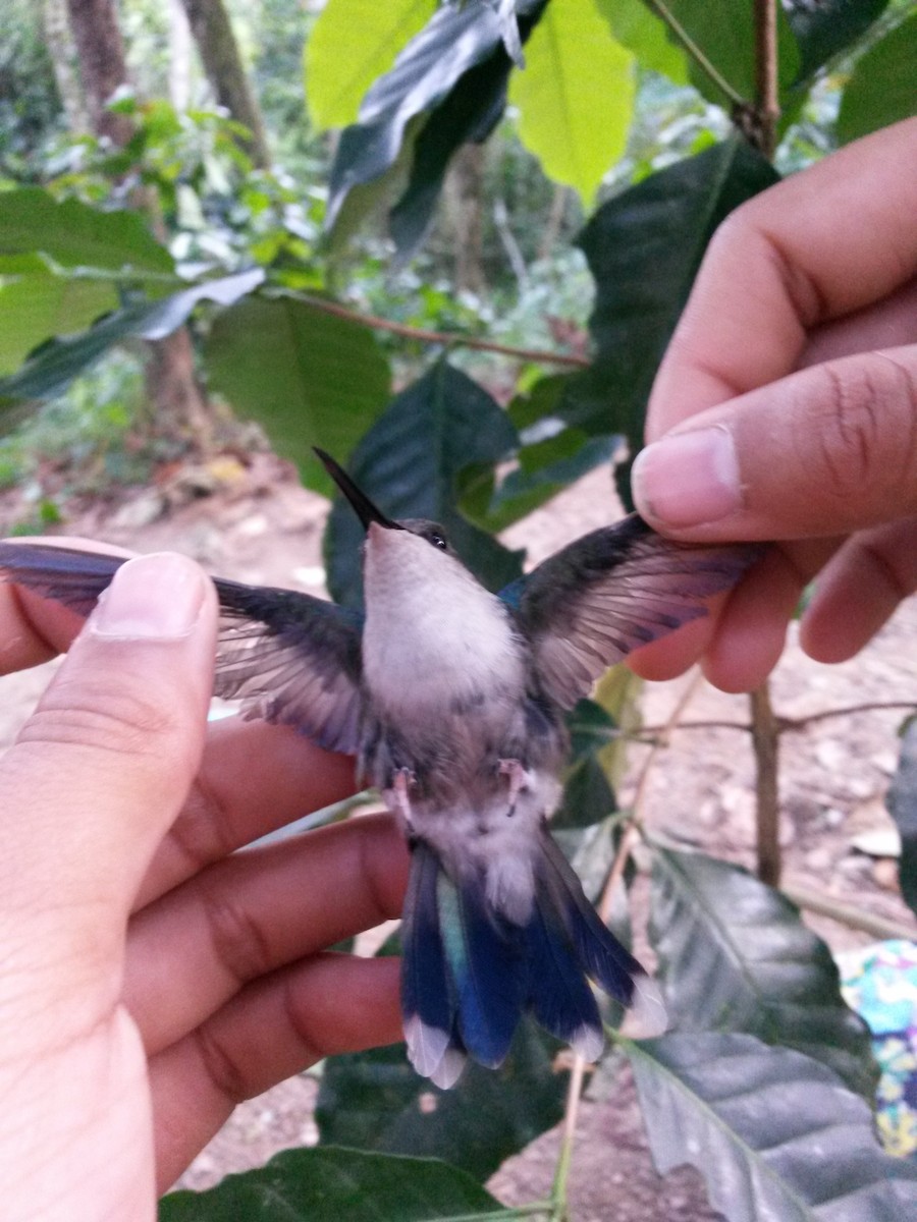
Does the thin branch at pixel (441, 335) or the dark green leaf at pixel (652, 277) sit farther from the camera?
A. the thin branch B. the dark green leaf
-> A
